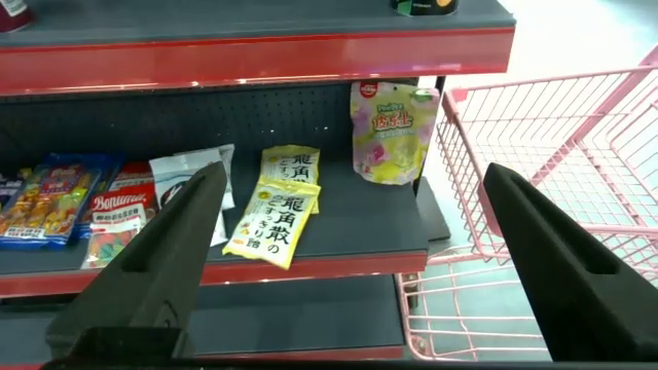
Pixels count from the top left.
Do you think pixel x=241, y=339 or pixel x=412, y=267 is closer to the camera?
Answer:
Pixel x=412, y=267
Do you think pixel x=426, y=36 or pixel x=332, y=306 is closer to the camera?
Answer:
Pixel x=426, y=36
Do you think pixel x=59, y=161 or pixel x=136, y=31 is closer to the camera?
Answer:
Pixel x=136, y=31
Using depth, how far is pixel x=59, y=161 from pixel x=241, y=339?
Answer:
61.1 cm
